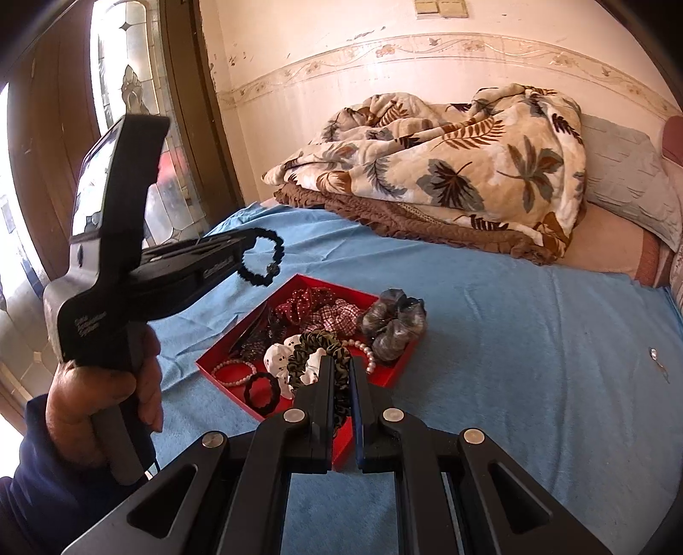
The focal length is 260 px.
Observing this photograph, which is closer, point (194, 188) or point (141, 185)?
point (141, 185)

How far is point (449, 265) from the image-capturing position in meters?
0.480

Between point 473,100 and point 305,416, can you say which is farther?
point 473,100

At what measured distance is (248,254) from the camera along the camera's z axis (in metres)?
0.588

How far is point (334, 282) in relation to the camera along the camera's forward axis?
1.586 feet

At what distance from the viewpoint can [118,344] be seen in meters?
0.091

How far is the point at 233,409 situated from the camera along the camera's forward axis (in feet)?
0.961

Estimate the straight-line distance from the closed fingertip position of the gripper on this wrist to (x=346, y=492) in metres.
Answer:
0.173

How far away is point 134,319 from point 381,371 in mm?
279

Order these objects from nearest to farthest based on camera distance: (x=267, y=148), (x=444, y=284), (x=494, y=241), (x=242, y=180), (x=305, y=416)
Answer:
(x=305, y=416)
(x=444, y=284)
(x=494, y=241)
(x=267, y=148)
(x=242, y=180)

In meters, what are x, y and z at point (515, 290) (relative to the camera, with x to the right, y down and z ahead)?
(0.317, -0.008, 0.390)

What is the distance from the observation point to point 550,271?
1.357 ft

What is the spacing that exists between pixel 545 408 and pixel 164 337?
2.005ft

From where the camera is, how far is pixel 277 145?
1.043m

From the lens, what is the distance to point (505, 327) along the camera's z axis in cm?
33.5

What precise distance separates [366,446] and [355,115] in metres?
0.933

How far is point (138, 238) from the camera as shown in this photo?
9.2 centimetres

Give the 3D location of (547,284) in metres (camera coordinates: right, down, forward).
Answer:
(0.407, -0.022, 0.386)

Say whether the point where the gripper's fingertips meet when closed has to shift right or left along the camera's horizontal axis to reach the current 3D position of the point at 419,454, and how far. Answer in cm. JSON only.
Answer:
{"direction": "right", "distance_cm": 2.1}

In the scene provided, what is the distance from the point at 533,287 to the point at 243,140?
4.424 feet

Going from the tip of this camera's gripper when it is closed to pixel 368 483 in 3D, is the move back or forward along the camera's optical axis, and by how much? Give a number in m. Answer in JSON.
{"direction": "forward", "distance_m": 0.079}

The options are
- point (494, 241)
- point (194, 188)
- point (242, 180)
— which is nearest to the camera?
point (494, 241)

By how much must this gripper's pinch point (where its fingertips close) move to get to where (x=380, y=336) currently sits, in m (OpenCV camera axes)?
(0.049, 0.011, 0.167)

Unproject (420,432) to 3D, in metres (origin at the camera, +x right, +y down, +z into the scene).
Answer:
(0.025, 0.042, 0.069)

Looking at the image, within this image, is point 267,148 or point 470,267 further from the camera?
point 267,148

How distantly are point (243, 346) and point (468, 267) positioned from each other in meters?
0.424

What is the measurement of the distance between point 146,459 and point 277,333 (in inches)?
10.36
